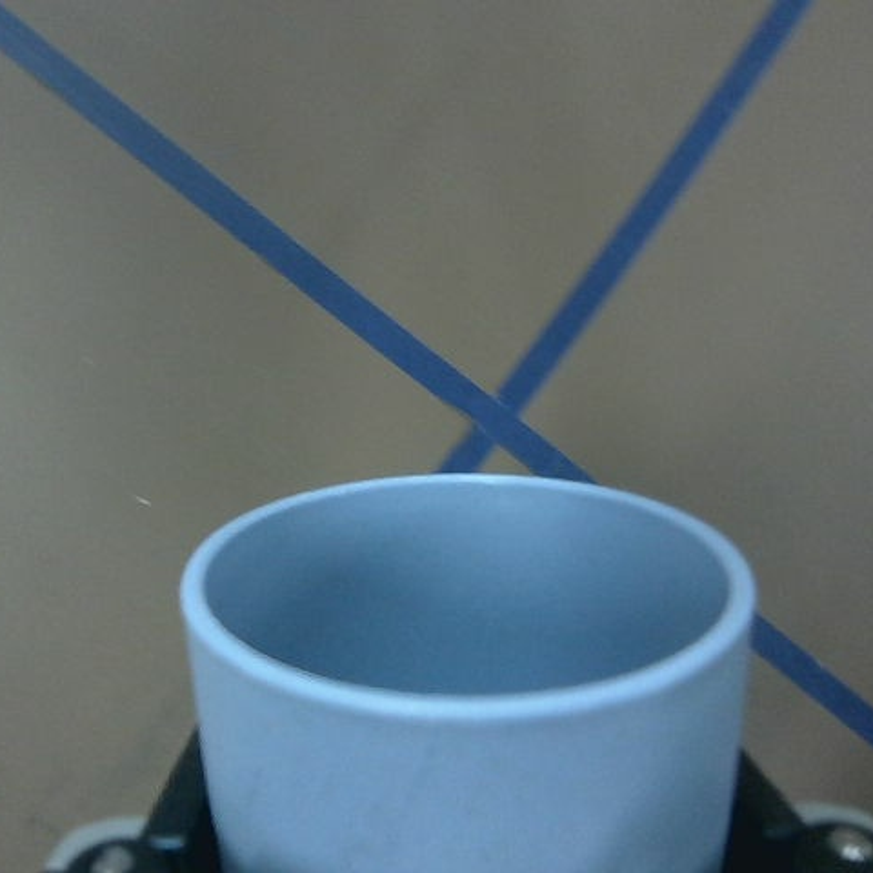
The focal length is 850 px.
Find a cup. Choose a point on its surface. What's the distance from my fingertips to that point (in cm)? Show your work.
Where the fingertips would meet: at (449, 741), depth ≈ 16.0 cm
Cup: at (462, 673), depth ≈ 14.9 cm
Forward = object depth − fingertip depth = 14.9 − 16.0 = -1.1 cm
Right of the fingertips ≈ 0.1 cm
Down from the fingertips ≈ -1.6 cm
Distance = √(forward² + right² + down²) = √((-1.1)² + 0.1² + (-1.6)²) = 1.9 cm
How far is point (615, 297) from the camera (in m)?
0.262
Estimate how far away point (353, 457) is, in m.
0.252
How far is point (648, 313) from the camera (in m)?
0.263
